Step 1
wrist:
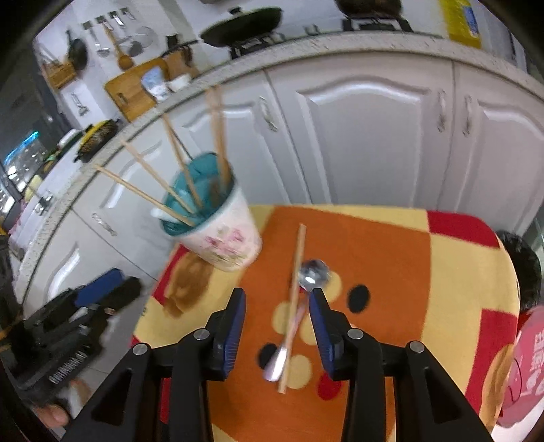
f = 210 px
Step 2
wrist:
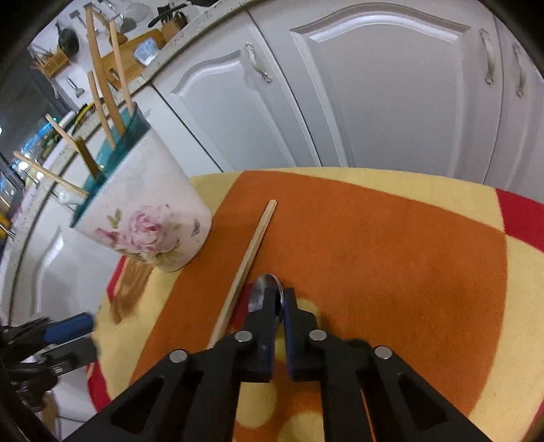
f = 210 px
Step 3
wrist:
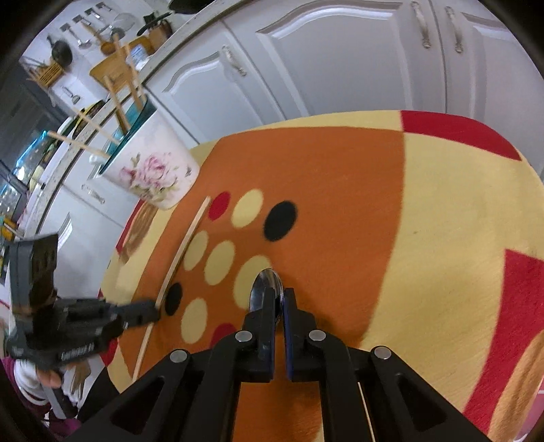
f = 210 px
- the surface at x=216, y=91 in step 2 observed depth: 17.4 inches
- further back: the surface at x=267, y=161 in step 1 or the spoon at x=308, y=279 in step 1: the surface at x=267, y=161 in step 1
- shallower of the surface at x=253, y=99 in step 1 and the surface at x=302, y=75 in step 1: the surface at x=302, y=75 in step 1
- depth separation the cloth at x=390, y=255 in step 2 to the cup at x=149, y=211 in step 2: 0.9 inches
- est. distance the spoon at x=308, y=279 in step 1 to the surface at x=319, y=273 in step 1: 0.6 inches
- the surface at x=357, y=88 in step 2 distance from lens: 11.7 inches
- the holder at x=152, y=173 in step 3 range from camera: 8.4 inches
